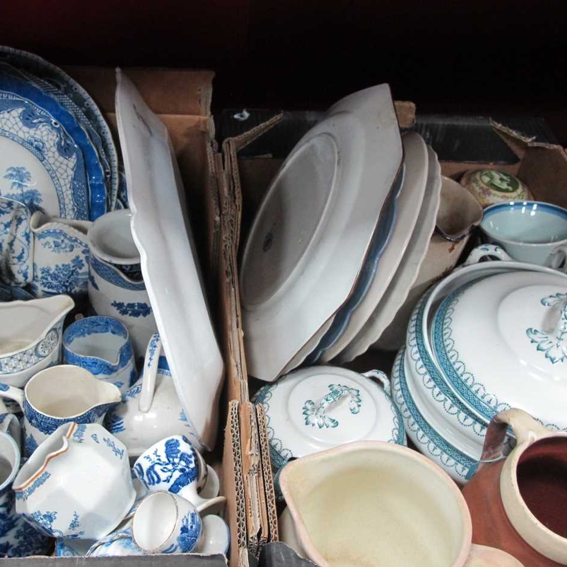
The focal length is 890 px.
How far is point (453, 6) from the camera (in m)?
1.12
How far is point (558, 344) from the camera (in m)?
0.78
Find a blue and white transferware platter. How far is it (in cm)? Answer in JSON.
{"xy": [28, 73], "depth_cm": 98.3}
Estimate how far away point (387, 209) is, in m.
0.78
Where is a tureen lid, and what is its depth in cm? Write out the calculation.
Location: (328, 409)
Opposite edges: (265, 413), (395, 406)
Apparent size = √((395 − 265)² + (413 − 406)²) = 130 px
True size ≈ 12.3 cm
Depth = focal length × true size / apparent size = 890 × 12.3 / 130 = 84.2 cm
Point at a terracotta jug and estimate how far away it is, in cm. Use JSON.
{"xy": [557, 510], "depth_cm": 74.9}
